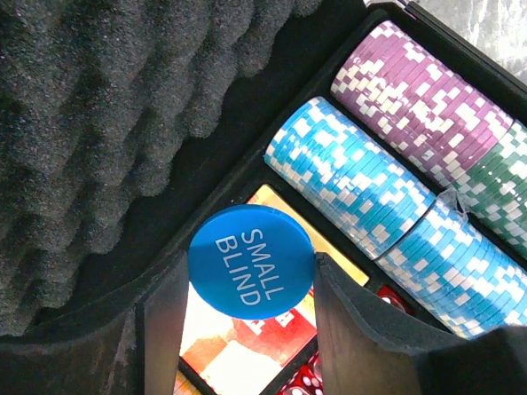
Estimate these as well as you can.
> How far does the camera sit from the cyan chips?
15.7 cm
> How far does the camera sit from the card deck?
18.3 cm
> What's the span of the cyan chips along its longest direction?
6.7 cm
